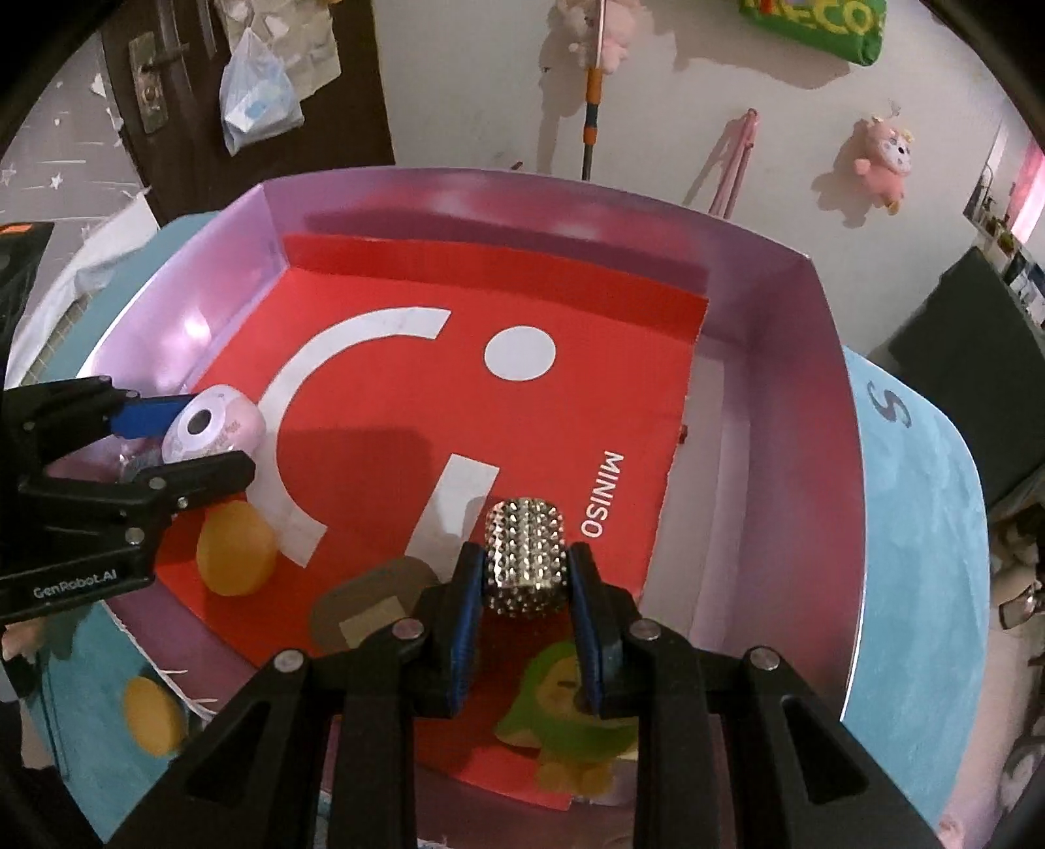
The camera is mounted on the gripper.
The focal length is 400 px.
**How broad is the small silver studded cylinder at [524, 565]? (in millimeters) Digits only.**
23

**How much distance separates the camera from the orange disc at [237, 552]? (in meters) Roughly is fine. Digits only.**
0.12

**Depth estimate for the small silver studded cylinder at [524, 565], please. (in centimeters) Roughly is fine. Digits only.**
11

